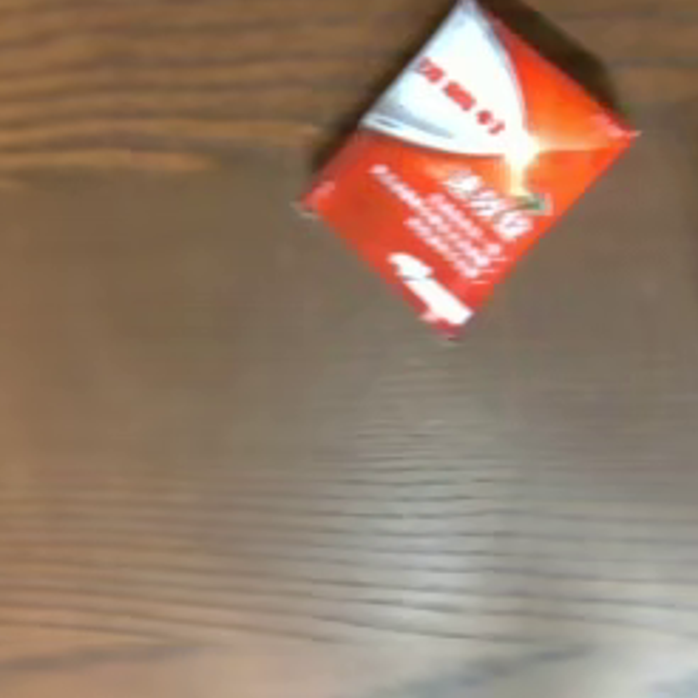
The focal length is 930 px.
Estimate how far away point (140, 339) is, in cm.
35.2
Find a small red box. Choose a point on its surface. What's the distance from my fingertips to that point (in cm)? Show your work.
Where the fingertips would meet: at (309, 578), depth ≈ 9.5 cm
Small red box: at (486, 140), depth ≈ 28.6 cm
Forward = object depth - fingertip depth = 28.6 - 9.5 = 19.1 cm
Right of the fingertips ≈ 5.3 cm
Down from the fingertips ≈ -6.8 cm
Straight-line distance = √(forward² + right² + down²) = √(19.1² + 5.3² + (-6.8)²) = 21.0 cm
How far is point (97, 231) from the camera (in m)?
0.352
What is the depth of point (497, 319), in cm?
32.6
